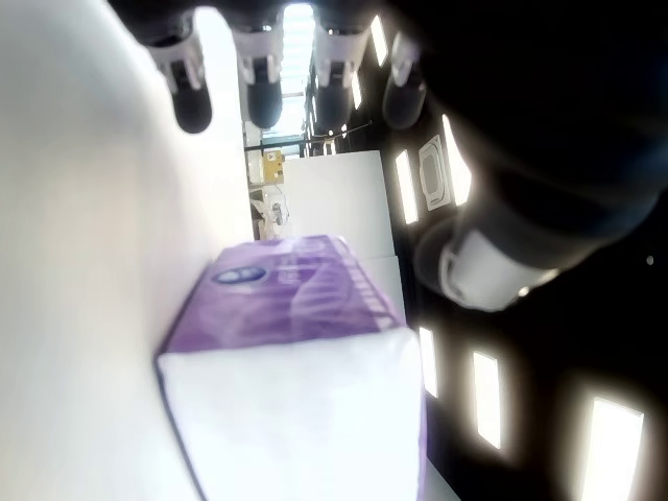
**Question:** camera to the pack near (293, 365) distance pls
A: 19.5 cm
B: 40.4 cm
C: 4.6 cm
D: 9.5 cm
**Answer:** D

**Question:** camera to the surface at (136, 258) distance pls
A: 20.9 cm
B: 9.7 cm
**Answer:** B

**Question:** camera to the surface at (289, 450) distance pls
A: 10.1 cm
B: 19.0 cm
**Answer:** A

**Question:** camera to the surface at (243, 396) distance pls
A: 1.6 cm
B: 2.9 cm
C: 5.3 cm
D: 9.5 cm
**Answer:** D

